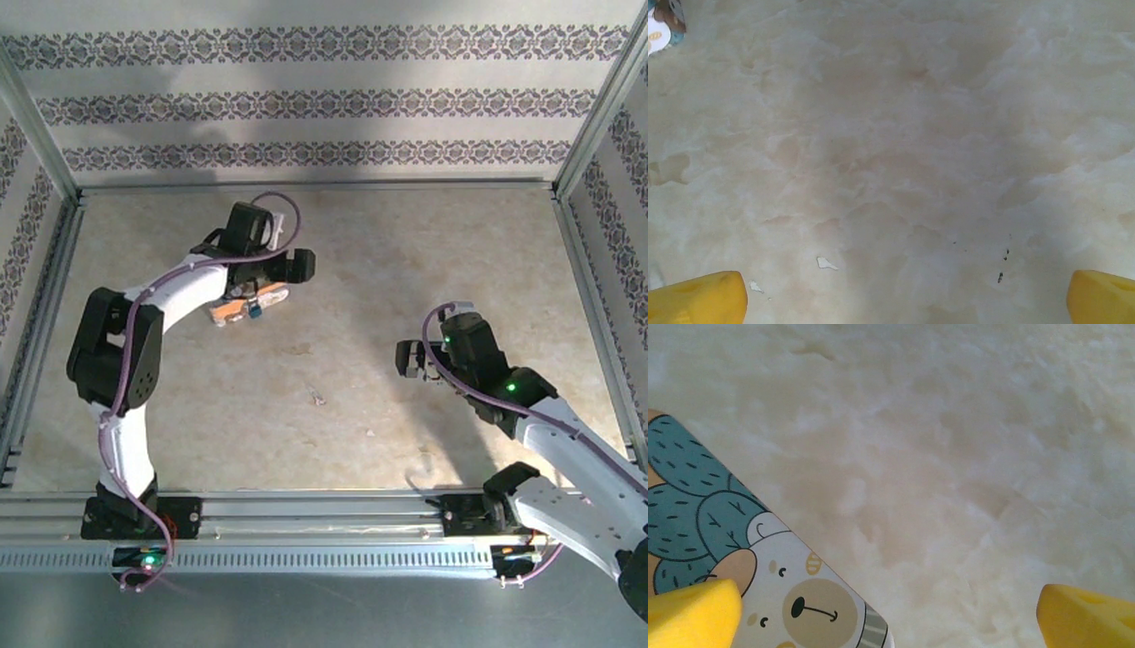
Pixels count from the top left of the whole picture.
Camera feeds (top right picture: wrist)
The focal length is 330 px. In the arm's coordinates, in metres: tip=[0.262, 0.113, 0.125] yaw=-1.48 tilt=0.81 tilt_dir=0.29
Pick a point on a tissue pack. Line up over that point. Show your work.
Tissue pack: at (655, 11)
Where the gripper would land: (945, 282)
Error right in the image ≈ -0.235 m
Error up in the image ≈ 0.221 m
Image right, in the arm's axes = (cos(yaw), sin(yaw)) = (cos(-1.48), sin(-1.48)) = (0.091, -0.996)
Image up, in the arm's axes = (-sin(yaw), cos(yaw)) = (0.996, 0.091)
Move = error right · image right + error up · image up = -0.235 · (0.091, -0.996) + 0.221 · (0.996, 0.091) = (0.199, 0.254) m
New position = tip + move = (0.262, 0.113) + (0.199, 0.254) = (0.461, 0.367) m
Distance to move = √(0.199² + 0.254²) = 0.323 m
Lined up already (within 0.02 m)? 0.323 ≥ 0.02, so no
